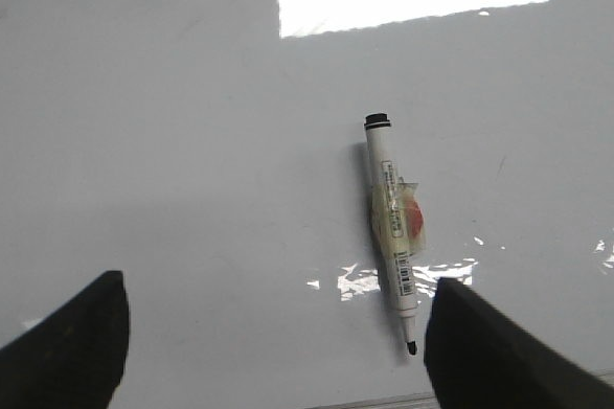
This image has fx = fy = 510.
What direction, left or right, puts the gripper in line with the marker?
right

Given the gripper's current pointing direction, how far ahead of the fingertips is the marker?
0.173 m

